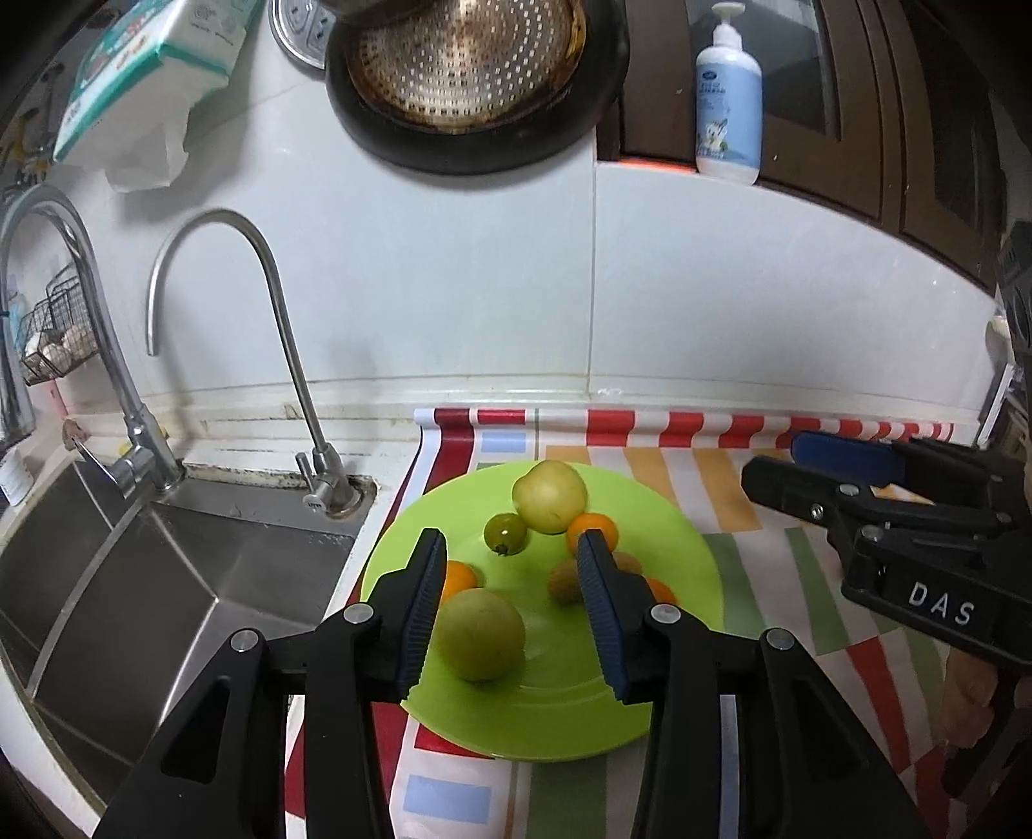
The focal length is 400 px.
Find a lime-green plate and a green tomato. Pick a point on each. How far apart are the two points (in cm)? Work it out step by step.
Lime-green plate: pixel (653, 523), depth ≈ 26.2 cm
Green tomato: pixel (506, 533), depth ≈ 24.8 cm
Gap across the image ≈ 10.3 cm
Depth gap = 26.2 − 24.8 = 1.4 cm
Straight-line distance = √(gap across the image² + depth gap²) = √(10.3² + 1.4²) = 10.4 cm
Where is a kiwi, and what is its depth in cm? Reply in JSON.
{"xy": [565, 579], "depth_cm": 21.9}
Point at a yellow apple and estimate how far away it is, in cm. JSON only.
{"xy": [549, 496], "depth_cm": 25.2}
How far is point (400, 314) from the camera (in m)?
0.327
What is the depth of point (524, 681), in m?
0.184
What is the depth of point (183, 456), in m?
0.381
